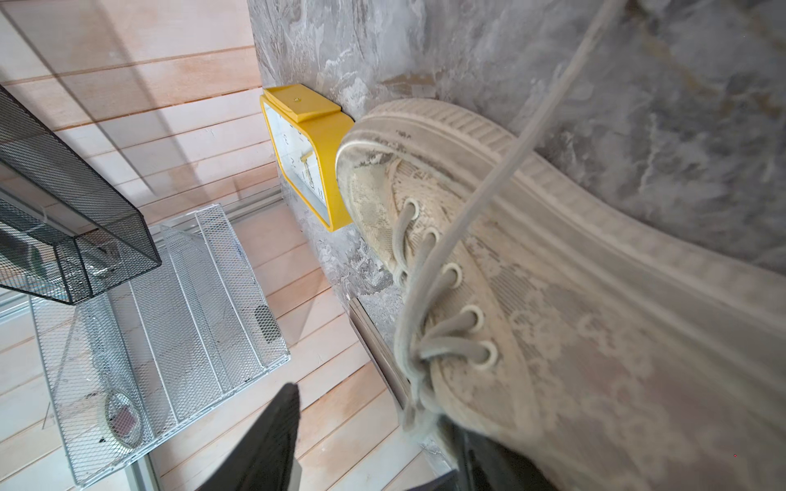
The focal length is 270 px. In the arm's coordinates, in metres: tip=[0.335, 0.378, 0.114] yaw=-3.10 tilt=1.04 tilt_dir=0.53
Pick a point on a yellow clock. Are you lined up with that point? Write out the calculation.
Yellow clock: at (309, 125)
Spot straight below the gripper: (553, 261)
Offset right in the picture ≈ -0.192 m
Offset up in the picture ≈ -0.013 m (measured in the arm's xy plane; from this camera angle, the point appears above the landing spot)
Picture right, in the arm's axes = (cos(yaw), sin(yaw)) = (cos(-3.10), sin(-3.10)) = (-0.999, -0.042)
Picture up, in the arm's axes = (-sin(yaw), cos(yaw)) = (0.042, -0.999)
Move = offset right × picture right + offset up × picture up = -0.192 × (-0.999, -0.042) + (-0.013) × (0.042, -0.999) = (0.191, 0.021) m
Goal = tip + move = (0.335, 0.378) + (0.191, 0.021) = (0.526, 0.399) m
Length of the move = √(0.191² + 0.021²) = 0.192 m
Lined up (within 0.02 m)? 0.192 ≥ 0.02, so no
